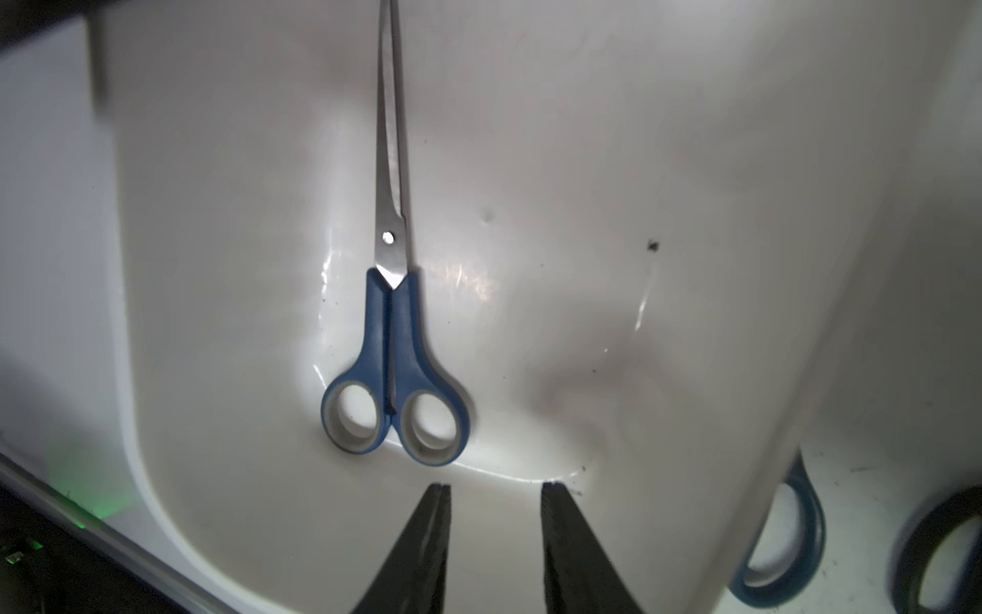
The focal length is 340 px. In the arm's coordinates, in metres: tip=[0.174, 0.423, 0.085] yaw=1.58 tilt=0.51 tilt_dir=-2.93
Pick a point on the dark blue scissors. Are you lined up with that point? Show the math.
Dark blue scissors: pixel (803, 570)
Where the gripper would land: (507, 427)
Error right in the image ≈ 0.129 m
Error up in the image ≈ -0.054 m
Image right, in the arm's axes = (cos(yaw), sin(yaw)) = (cos(1.58), sin(1.58)) = (-0.009, 1.000)
Image up, in the arm's axes = (-sin(yaw), cos(yaw)) = (-1.000, -0.009)
Move = error right × image right + error up × image up = 0.129 × (-0.009, 1.000) + (-0.054) × (-1.000, -0.009) = (0.053, 0.129) m
Target = tip + move = (0.174, 0.423) + (0.053, 0.129) = (0.227, 0.552) m
Distance to move = √(0.053² + 0.129²) = 0.139 m
Lined up (within 0.02 m)? 0.139 ≥ 0.02, so no
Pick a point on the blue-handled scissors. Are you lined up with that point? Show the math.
Blue-handled scissors: pixel (400, 378)
Where the gripper would land: (507, 427)
Error right in the image ≈ -0.048 m
Error up in the image ≈ 0.021 m
Image right, in the arm's axes = (cos(yaw), sin(yaw)) = (cos(1.58), sin(1.58)) = (-0.009, 1.000)
Image up, in the arm's axes = (-sin(yaw), cos(yaw)) = (-1.000, -0.009)
Move = error right × image right + error up × image up = -0.048 × (-0.009, 1.000) + 0.021 × (-1.000, -0.009) = (-0.021, -0.048) m
Target = tip + move = (0.174, 0.423) + (-0.021, -0.048) = (0.153, 0.375) m
Distance to move = √((-0.021)² + (-0.048)²) = 0.052 m
Lined up (within 0.02 m)? 0.052 ≥ 0.02, so no
